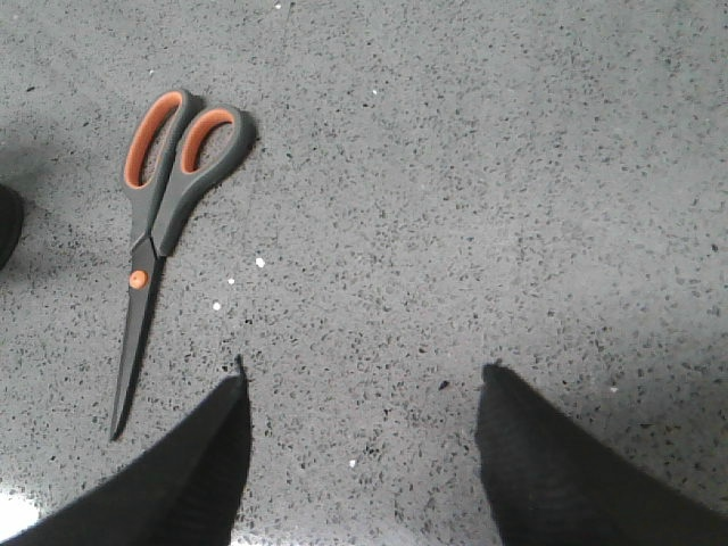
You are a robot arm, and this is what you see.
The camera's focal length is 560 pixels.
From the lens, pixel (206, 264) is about 29.8 centimetres away.
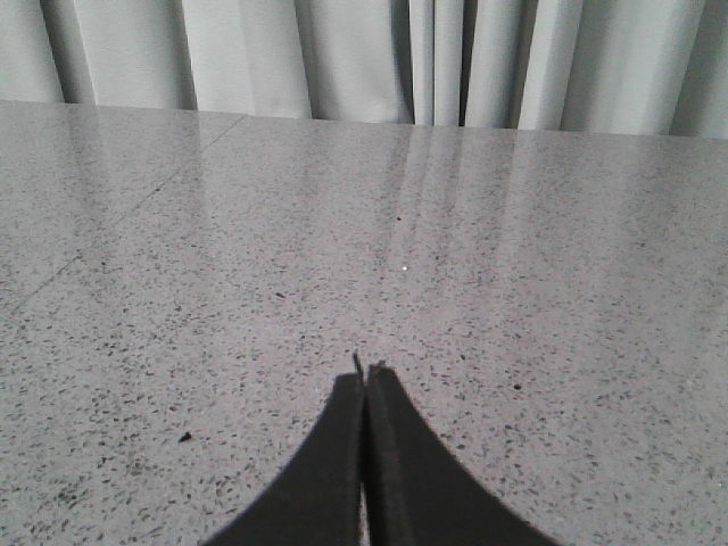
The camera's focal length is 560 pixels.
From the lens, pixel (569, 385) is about 23.6 centimetres away.
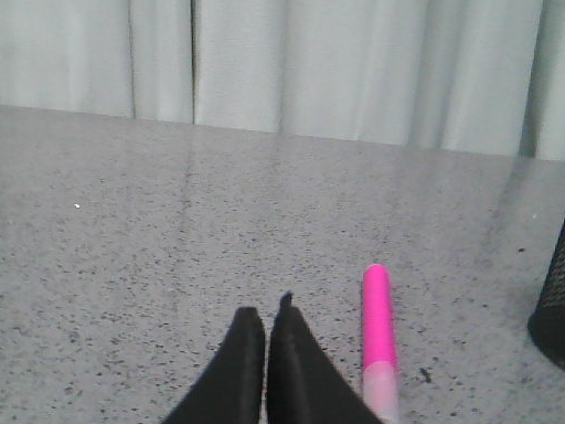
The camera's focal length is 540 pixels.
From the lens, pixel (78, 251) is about 33.9 centimetres away.
